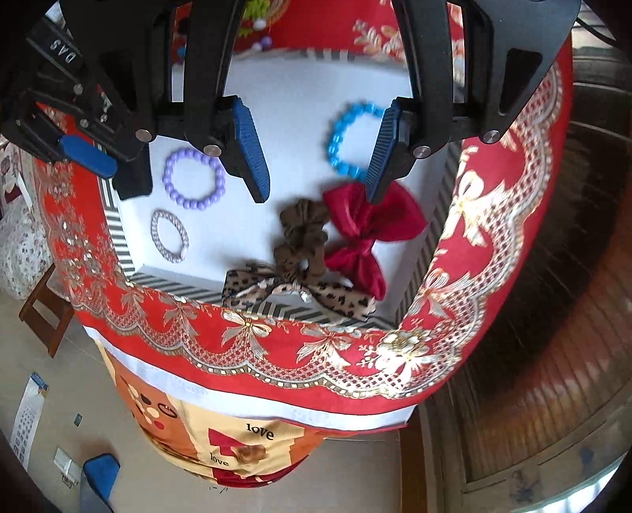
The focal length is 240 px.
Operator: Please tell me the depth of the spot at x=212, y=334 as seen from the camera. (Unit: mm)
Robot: 307mm
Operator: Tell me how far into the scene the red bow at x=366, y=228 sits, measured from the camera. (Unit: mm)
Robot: 191mm
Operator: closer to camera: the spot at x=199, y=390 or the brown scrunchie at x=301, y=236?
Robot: The brown scrunchie at x=301, y=236
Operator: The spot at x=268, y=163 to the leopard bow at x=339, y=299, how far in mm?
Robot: 131mm
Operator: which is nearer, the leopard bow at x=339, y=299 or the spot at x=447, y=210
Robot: The spot at x=447, y=210
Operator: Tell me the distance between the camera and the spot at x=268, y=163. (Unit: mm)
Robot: 190mm
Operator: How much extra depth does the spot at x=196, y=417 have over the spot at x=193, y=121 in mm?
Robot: 269mm
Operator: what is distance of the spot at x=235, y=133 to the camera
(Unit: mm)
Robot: 71mm
